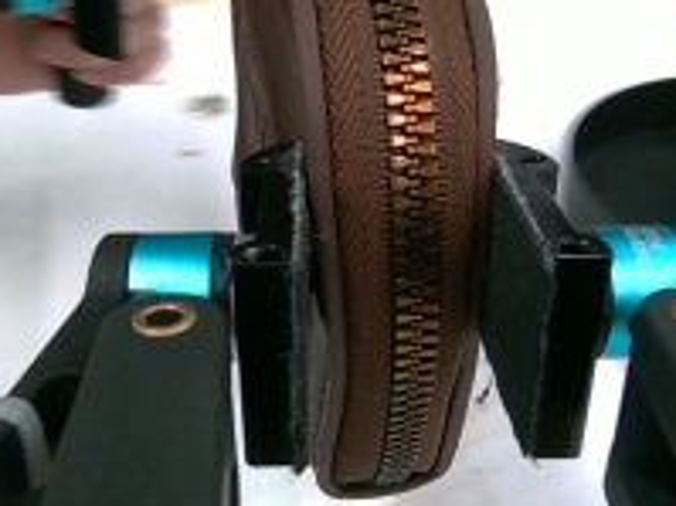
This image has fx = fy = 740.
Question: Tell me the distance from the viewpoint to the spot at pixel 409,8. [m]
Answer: 0.100 m

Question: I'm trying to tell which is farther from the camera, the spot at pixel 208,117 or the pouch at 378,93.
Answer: The spot at pixel 208,117

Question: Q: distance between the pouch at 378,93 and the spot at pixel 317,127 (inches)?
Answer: 0.4 in

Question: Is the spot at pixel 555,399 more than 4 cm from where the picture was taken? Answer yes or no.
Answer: Yes

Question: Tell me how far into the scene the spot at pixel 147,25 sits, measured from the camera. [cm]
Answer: 27.9 cm

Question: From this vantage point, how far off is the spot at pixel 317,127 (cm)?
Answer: 9.7 cm

